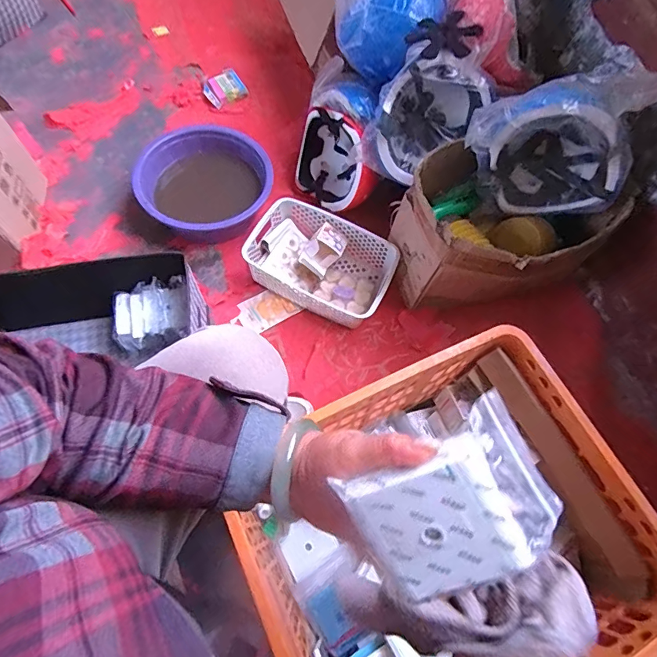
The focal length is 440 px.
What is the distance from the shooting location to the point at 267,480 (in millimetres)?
317

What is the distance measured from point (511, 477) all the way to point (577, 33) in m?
0.915

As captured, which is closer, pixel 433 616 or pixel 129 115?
pixel 433 616

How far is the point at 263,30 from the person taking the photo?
1.250 meters

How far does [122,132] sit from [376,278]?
779 millimetres

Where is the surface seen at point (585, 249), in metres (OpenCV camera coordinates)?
(0.481, -0.149, 0.827)

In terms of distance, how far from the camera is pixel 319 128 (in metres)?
1.008

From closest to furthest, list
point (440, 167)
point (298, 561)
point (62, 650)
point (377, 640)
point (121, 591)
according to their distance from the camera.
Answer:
point (62, 650) < point (121, 591) < point (377, 640) < point (298, 561) < point (440, 167)

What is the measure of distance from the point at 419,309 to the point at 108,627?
800mm

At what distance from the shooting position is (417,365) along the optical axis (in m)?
0.607

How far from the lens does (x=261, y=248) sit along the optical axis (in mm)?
947

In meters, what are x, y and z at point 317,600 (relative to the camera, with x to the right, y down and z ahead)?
(-0.017, 0.410, 0.672)

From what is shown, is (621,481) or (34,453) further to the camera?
(621,481)

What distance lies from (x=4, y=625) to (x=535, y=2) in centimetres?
120.4

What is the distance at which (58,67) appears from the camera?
1.213 m

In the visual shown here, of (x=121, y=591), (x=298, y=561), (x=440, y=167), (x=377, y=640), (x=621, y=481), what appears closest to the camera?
(x=121, y=591)

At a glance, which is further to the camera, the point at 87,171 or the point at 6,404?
the point at 87,171

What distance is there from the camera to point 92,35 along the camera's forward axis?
133.3 cm

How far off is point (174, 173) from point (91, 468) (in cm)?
86.5

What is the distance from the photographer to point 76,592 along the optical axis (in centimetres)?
23.1

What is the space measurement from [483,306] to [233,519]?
0.671 m

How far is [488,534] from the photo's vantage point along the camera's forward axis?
266mm

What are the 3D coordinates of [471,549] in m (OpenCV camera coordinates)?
(0.087, 0.134, 0.271)
